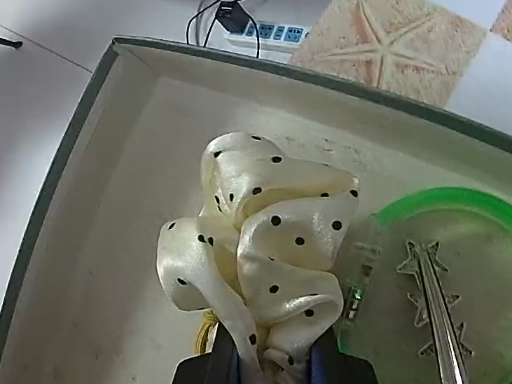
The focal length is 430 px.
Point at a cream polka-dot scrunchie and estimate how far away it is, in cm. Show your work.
Position in the image: (258, 255)
Opposite edges: (164, 290), (339, 316)
Size in pixels = sqrt((339 - 164)^2 + (316 - 290)^2) = 177 px
True size: about 4.8 cm
Distance from the camera = focal length * true size / size in pixels = 430 * 4.8 / 177 = 11.7 cm
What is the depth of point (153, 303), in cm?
16.9
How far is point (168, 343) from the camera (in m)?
0.163
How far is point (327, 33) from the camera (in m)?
0.164
